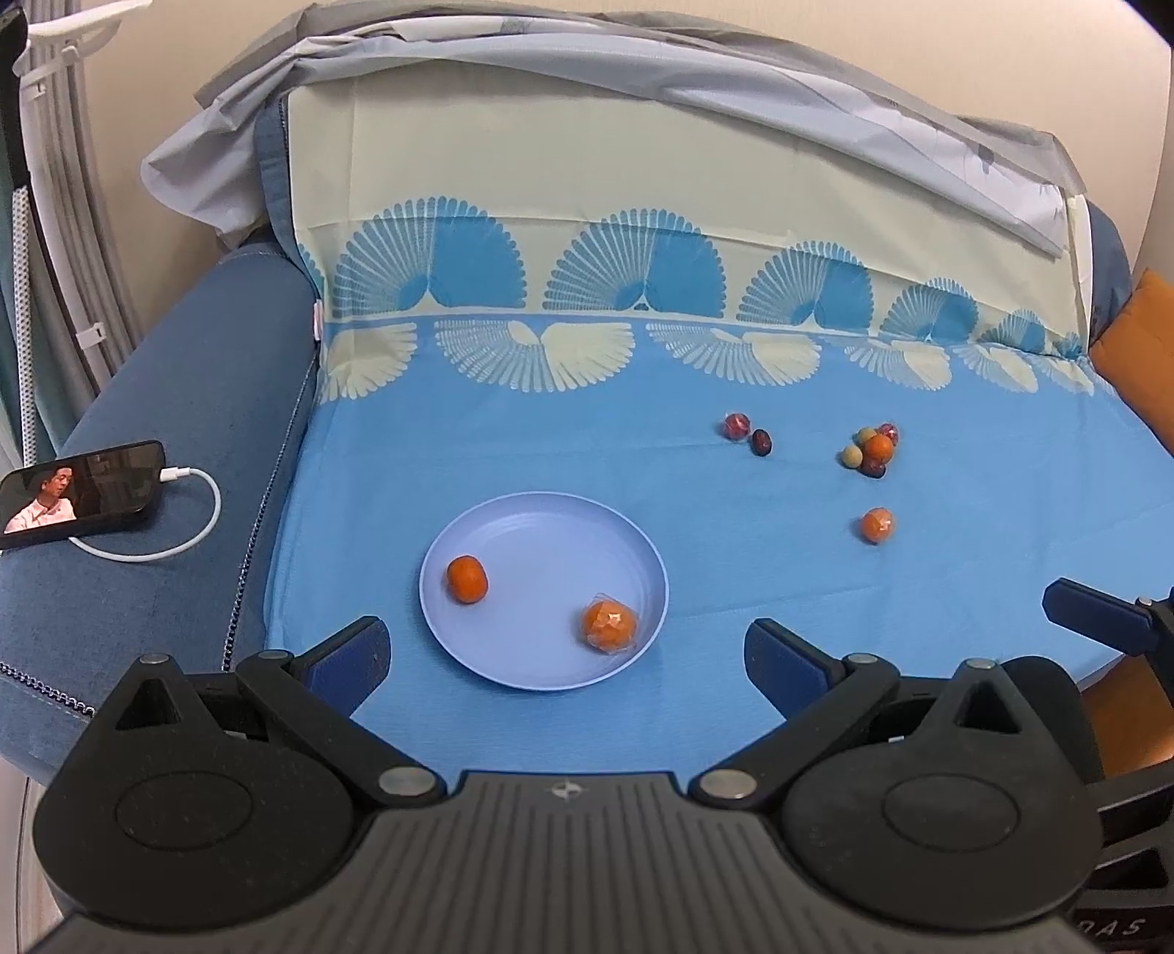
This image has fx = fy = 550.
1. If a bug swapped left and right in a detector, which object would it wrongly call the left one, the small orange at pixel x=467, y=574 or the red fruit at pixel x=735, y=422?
The red fruit.
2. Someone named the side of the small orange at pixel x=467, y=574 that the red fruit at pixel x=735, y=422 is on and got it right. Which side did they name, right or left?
Right.
